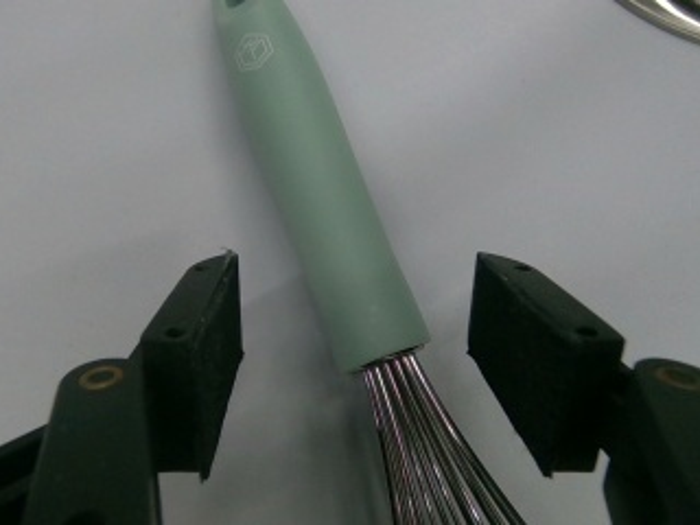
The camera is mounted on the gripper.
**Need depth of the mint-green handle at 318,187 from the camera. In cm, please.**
11.4 centimetres

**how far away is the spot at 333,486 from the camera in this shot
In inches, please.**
4.8 inches

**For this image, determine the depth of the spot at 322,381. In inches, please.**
5.0 inches

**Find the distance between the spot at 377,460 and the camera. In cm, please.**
12.5 centimetres

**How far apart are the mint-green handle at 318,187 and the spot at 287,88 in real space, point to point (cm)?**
2.8 centimetres

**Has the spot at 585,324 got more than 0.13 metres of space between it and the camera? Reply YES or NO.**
NO

